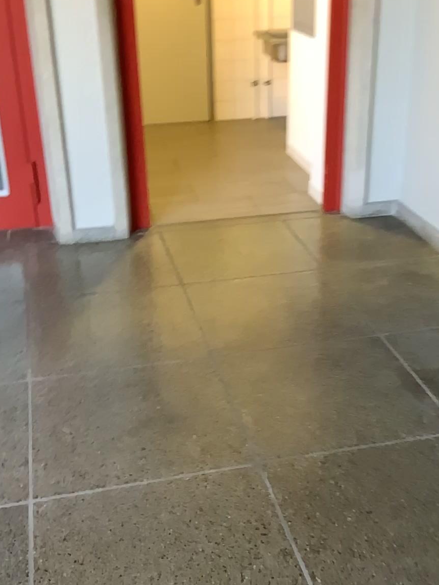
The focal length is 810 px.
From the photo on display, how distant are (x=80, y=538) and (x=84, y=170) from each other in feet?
7.55

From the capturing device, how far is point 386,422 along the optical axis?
103 inches

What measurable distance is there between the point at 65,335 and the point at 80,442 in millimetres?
752

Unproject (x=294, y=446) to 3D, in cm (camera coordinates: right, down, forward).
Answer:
(24, 48, 253)

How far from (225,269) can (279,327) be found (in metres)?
0.64

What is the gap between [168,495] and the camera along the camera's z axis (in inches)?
92.0

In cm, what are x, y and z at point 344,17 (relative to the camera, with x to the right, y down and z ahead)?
(63, -138, 408)

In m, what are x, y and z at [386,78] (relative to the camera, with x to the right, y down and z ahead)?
(0.87, -1.12, 4.25)

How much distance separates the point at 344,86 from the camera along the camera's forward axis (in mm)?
4202

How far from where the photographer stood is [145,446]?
2559 millimetres

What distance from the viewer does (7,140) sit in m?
4.10

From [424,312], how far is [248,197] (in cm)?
168

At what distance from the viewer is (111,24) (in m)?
3.82

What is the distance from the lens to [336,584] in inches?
78.4

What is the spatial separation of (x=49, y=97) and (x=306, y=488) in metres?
2.47

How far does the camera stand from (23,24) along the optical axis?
381 centimetres

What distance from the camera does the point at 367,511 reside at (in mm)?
2239
